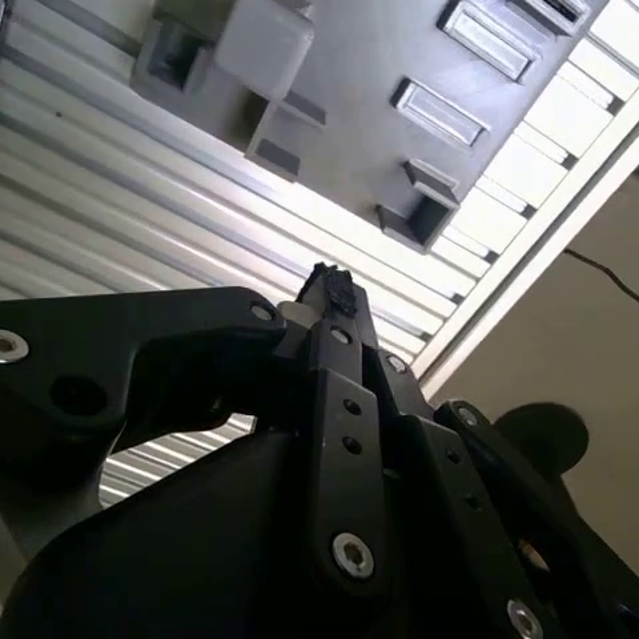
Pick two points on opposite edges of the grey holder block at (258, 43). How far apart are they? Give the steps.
Actual size ≈ 2.7 cm
Edge pixels: (225, 27), (301, 64)
Size in pixels = √((301 - 225)² + (64 - 27)²) = 85 px
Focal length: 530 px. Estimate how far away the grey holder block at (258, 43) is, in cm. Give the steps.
Depth = focal length · actual size / size in pixels = 530 · 2.7 / 85 = 16.8 cm
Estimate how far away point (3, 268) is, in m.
0.379
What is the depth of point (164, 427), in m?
0.096
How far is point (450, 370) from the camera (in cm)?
42.9
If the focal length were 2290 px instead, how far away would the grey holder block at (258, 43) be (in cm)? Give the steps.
Depth = focal length · actual size / size in pixels = 2290 · 2.7 / 85 = 72.7 cm
